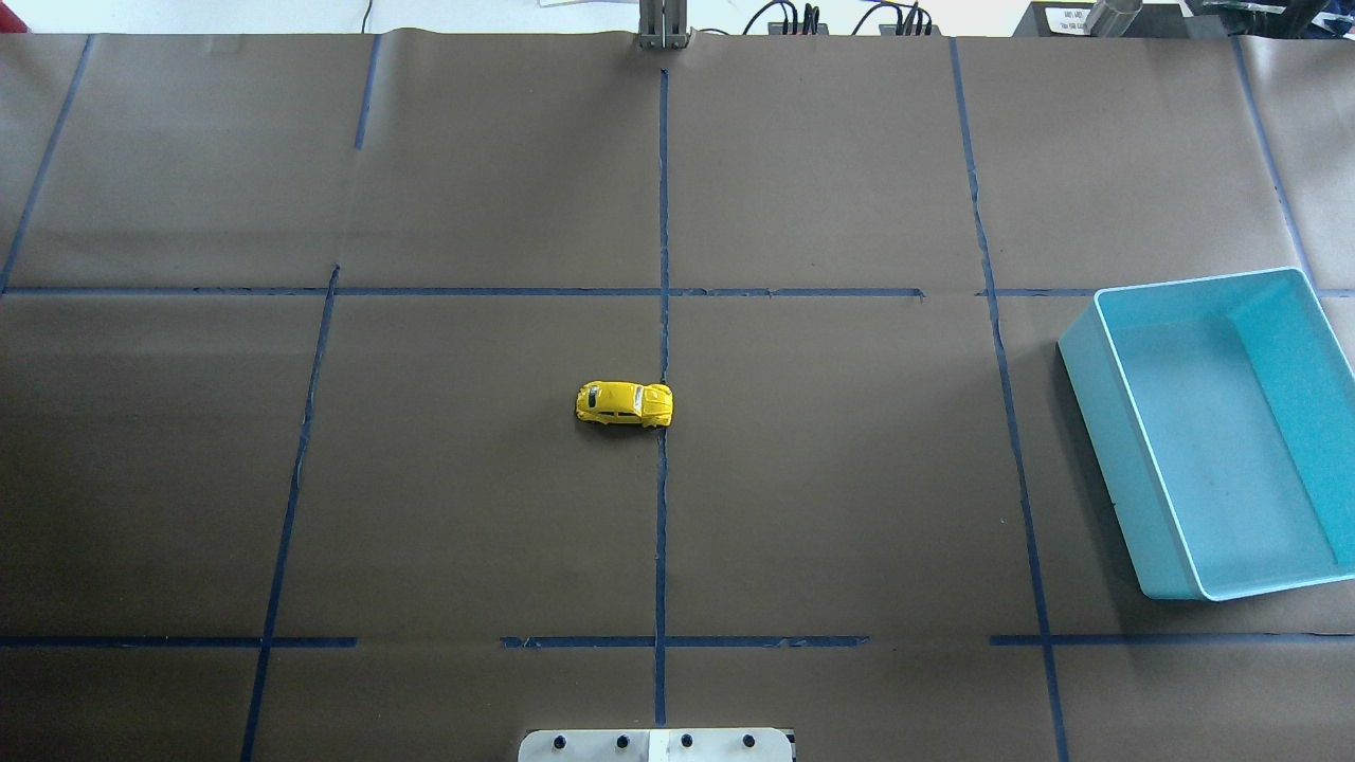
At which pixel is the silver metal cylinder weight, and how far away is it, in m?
(1109, 18), 1.079 m
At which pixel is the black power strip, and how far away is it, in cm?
(916, 24), 112.5 cm
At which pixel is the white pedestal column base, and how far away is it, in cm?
(594, 744), 70.8 cm
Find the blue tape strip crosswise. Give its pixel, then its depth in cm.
(4, 291), 88.8 cm
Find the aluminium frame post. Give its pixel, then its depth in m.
(662, 23), 0.989 m
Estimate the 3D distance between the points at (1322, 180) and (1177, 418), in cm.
43.1
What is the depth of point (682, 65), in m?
1.021
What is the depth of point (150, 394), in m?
0.850
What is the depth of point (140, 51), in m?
1.026
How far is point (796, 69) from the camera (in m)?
1.024
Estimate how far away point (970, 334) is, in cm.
88.5
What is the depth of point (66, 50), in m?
1.026
